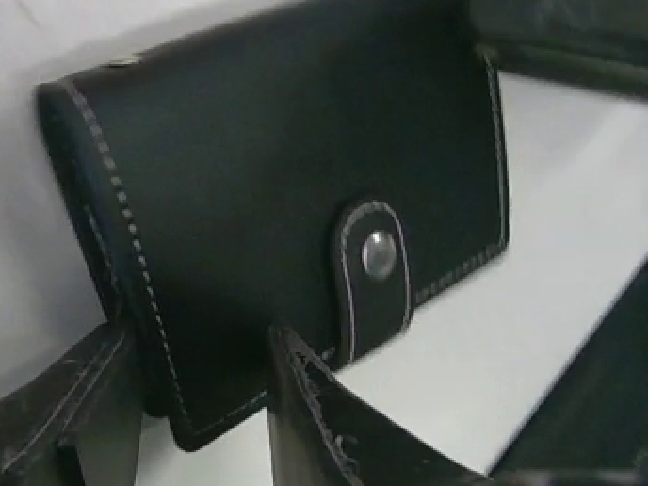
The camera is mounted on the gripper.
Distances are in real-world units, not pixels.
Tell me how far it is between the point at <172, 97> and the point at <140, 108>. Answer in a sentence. My estimate is 6 mm.
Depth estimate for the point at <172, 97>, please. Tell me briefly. Approximately 126 mm.
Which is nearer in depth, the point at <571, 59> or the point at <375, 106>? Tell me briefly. Closer: the point at <571, 59>
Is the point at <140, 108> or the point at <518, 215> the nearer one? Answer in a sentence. The nearer one is the point at <140, 108>.
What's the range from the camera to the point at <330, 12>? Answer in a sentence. I'd estimate 149 mm.
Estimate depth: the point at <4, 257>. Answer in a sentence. The depth is 129 mm.
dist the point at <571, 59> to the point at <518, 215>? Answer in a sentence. The distance is about 102 mm.
